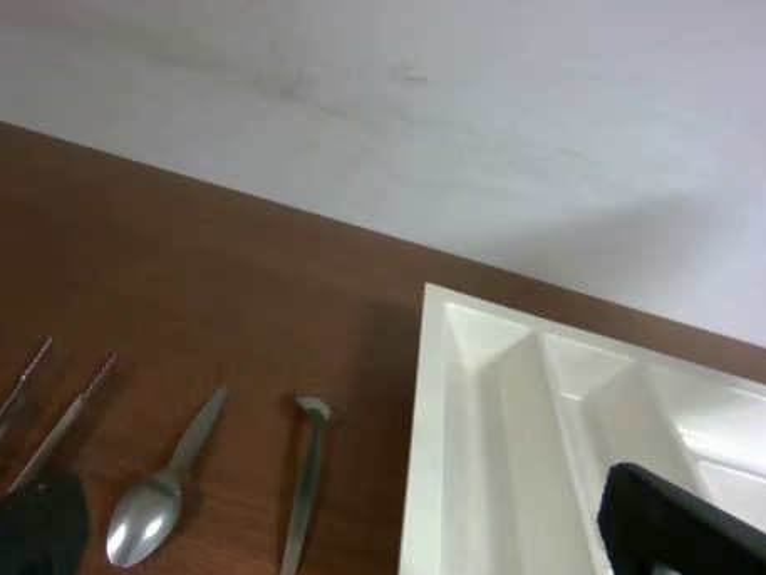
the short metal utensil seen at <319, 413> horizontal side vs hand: left
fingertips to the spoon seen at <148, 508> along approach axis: 11.6cm
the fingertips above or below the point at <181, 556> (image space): above
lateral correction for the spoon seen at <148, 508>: left
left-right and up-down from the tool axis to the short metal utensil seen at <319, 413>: left: 1.9cm / down: 14.6cm
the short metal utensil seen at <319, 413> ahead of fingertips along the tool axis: 21.4cm
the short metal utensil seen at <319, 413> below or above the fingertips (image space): above
